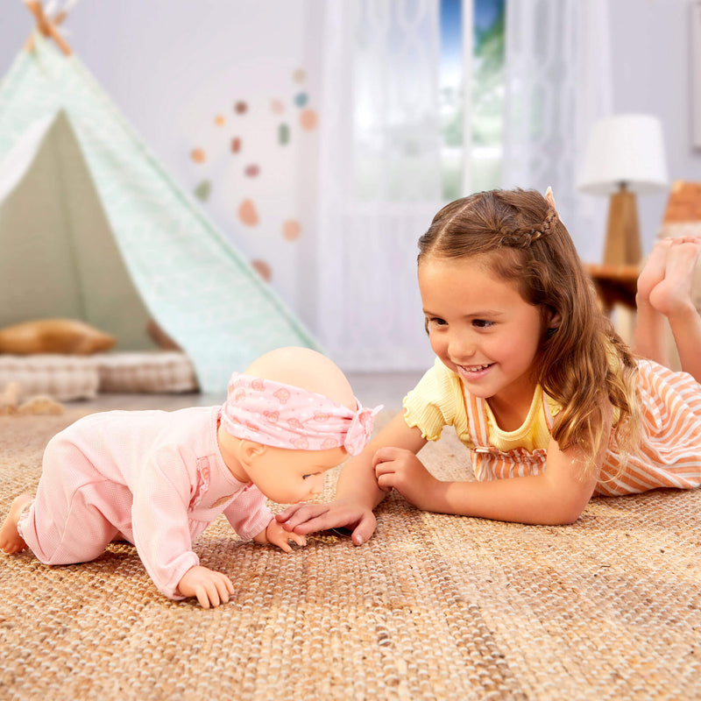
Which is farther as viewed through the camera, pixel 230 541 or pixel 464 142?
pixel 464 142

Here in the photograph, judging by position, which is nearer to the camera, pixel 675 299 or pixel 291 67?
pixel 675 299

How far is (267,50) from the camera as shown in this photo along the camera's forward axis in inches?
126

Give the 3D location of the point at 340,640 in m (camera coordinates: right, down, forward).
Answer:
(-0.01, 0.21, 0.52)

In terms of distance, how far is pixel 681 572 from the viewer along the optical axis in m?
0.65

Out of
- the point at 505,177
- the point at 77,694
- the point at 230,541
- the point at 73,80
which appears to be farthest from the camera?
the point at 505,177

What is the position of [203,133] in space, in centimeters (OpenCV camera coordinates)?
(-66, -97, 322)

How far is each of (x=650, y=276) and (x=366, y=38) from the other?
7.60 ft

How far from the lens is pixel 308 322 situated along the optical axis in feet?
10.9

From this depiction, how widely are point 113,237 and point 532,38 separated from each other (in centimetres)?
192

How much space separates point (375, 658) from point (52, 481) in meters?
0.36

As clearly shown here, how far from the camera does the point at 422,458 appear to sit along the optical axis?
1196 mm

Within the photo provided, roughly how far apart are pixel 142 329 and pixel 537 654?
2547 mm

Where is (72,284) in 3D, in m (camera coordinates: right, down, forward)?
(-1.07, -0.25, 2.75)

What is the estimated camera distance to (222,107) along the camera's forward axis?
3213mm

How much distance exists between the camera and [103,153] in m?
2.41

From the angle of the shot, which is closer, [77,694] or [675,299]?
[77,694]

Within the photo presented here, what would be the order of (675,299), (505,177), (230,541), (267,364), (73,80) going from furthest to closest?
(505,177) → (73,80) → (675,299) → (230,541) → (267,364)

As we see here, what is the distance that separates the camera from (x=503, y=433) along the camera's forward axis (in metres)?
0.86

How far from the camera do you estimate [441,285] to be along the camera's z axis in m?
0.73

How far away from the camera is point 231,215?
3264 mm

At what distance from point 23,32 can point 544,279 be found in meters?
3.20

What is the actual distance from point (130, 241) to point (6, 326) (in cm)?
61
